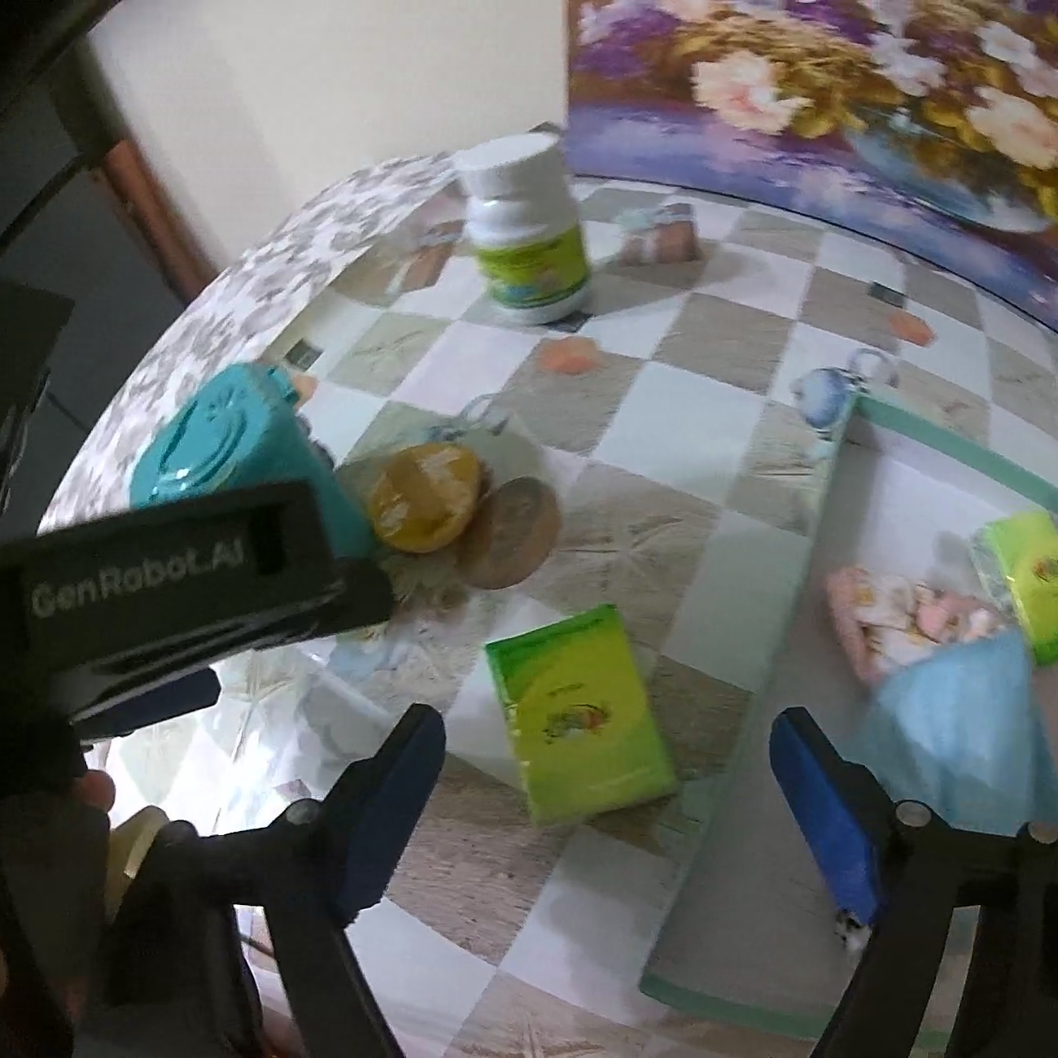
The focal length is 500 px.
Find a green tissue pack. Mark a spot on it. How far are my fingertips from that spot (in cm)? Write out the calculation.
Where the fingertips would meet: at (606, 711), depth ~ 12.9 cm
Green tissue pack: at (587, 744), depth ~ 14.6 cm
Forward = object depth - fingertip depth = 14.6 - 12.9 = 1.7 cm
Right of the fingertips ~ -0.6 cm
Down from the fingertips ~ 1.6 cm
Total distance = sqrt(forward**2 + right**2 + down**2) = sqrt(1.7**2 + (-0.6)**2 + 1.6**2) = 2.4 cm
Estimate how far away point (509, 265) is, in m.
0.212
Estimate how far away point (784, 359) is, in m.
0.228
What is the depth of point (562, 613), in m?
0.189
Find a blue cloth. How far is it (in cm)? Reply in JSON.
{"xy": [953, 736], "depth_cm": 10.6}
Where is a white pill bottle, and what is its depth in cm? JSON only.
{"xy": [523, 222], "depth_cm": 19.1}
